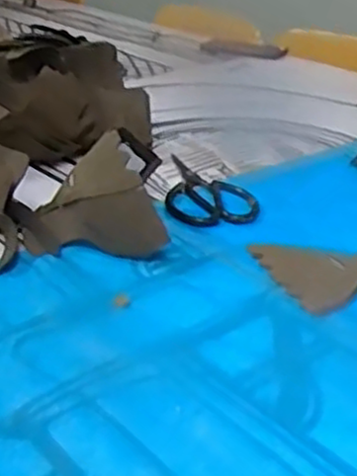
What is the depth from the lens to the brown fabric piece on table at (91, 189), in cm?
73.8
